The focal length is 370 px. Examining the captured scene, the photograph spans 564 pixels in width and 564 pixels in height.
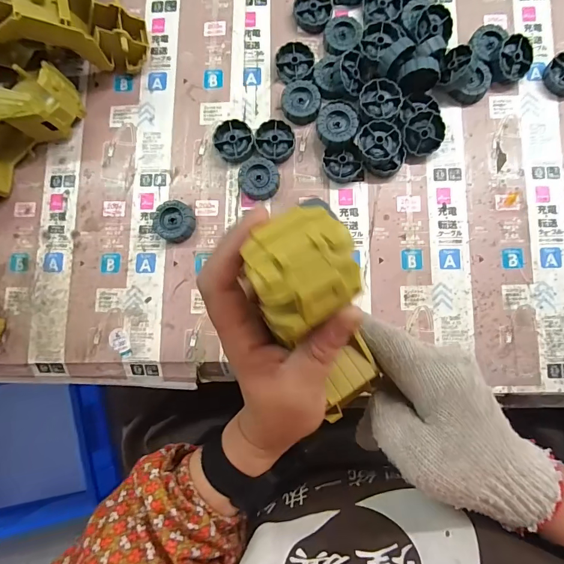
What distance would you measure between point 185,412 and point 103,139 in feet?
0.996

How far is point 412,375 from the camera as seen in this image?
0.228 metres

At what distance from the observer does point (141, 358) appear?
0.371 m

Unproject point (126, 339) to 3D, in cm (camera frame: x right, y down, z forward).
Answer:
(-15.0, 5.6, 37.4)

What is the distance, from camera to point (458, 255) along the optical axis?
347mm

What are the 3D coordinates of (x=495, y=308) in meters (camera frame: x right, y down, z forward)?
(0.202, 0.025, 0.337)

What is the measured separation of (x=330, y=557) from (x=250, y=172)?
0.322 metres

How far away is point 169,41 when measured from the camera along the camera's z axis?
1.351ft

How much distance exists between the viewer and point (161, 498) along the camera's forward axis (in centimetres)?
25.1

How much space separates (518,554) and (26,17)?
0.540 metres

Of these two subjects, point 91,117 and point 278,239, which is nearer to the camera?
point 278,239

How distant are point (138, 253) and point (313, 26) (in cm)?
28.8

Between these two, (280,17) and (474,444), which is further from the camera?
(280,17)

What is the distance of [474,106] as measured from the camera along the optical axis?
368mm

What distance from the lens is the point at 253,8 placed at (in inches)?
15.85

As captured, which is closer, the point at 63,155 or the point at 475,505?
the point at 475,505

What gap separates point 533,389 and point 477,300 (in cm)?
9.6

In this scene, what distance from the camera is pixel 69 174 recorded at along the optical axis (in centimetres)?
41.0

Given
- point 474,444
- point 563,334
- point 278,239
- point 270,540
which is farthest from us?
point 563,334

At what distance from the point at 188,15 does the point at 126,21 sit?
2.49 inches

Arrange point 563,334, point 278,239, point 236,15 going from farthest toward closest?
point 236,15 > point 563,334 > point 278,239

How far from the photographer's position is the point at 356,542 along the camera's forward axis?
251 millimetres

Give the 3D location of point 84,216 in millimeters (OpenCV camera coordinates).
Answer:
(-198, -65, 399)
